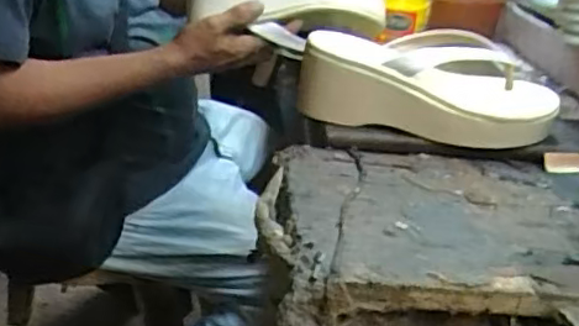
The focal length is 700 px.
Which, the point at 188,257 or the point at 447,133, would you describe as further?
the point at 188,257

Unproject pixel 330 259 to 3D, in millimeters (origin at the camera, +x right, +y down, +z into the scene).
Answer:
(27, 65, 469)

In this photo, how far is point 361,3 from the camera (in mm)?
857

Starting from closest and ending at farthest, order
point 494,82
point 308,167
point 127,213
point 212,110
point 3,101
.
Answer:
1. point 308,167
2. point 494,82
3. point 3,101
4. point 127,213
5. point 212,110

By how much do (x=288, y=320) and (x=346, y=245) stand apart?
75 mm

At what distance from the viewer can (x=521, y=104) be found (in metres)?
0.690

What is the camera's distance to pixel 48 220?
3.138 ft

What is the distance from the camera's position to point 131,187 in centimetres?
97.1

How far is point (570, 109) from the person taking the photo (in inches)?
34.33

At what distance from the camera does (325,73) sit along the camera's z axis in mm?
659

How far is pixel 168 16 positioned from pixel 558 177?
64.0cm

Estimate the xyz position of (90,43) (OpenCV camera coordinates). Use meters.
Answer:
(-0.251, -0.151, 0.883)

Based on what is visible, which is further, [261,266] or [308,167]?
[261,266]

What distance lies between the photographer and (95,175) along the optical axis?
96.3cm

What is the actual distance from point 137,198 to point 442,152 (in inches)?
18.53

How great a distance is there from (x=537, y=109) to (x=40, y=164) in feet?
2.115

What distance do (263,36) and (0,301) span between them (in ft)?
3.012

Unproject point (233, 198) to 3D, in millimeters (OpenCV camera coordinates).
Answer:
(-84, 53, 1066)

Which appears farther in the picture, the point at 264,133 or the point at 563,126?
the point at 264,133

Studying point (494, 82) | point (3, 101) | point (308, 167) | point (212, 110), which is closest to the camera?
point (308, 167)

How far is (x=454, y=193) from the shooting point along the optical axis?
601mm

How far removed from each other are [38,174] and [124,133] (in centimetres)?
12.5

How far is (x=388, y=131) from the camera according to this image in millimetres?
677
